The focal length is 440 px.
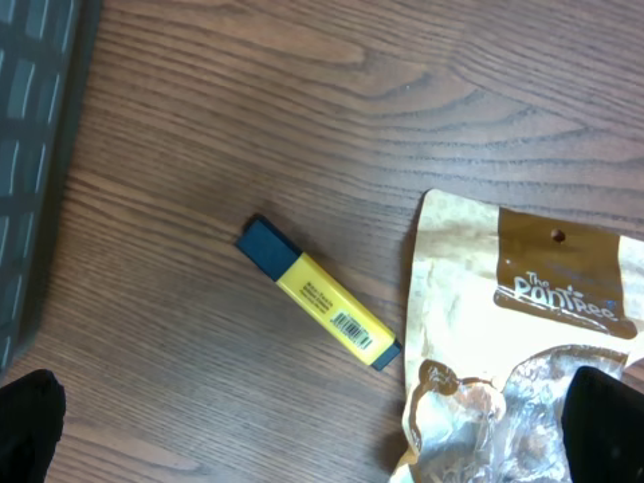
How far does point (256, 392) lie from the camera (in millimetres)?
280

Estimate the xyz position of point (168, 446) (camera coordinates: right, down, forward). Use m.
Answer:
(-0.104, 0.138, 0.287)

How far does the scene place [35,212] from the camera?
22.2cm

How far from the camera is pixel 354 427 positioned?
0.923 feet

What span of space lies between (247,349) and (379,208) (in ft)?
0.396

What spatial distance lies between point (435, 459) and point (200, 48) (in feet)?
0.920

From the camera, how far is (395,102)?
0.831 feet

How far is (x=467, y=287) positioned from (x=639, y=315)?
8.9 cm

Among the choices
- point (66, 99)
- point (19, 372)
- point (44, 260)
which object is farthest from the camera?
point (19, 372)

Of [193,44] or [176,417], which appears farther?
[176,417]

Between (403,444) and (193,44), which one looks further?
(403,444)

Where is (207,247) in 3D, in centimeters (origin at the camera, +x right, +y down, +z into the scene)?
(-7.2, 0.4, 26.7)

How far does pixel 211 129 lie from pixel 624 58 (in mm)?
235

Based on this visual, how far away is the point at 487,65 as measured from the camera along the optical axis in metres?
0.250

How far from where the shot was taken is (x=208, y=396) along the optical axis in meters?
0.281

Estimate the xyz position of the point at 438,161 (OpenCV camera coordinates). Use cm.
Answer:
(6.7, -4.6, 25.7)

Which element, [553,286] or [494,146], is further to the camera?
[494,146]

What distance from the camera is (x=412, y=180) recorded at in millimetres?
259

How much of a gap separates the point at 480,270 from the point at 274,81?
15.7 centimetres

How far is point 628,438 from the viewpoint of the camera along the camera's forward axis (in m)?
0.077

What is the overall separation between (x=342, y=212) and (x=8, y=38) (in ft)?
0.590

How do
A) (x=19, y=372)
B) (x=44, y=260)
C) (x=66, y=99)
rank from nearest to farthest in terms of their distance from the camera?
1. (x=66, y=99)
2. (x=44, y=260)
3. (x=19, y=372)

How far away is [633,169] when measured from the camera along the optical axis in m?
0.256
